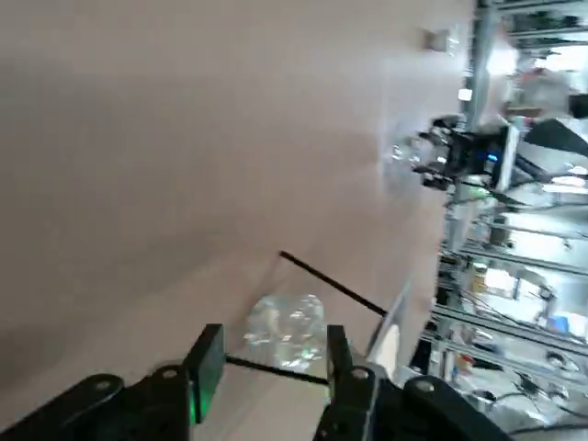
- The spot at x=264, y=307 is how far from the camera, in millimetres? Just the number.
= 347
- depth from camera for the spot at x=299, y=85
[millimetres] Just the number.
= 345
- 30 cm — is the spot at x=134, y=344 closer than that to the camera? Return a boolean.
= true
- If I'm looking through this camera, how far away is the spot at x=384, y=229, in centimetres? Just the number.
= 67.4
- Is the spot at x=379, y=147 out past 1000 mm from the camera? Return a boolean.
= false
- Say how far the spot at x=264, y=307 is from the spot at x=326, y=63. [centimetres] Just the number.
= 26.3
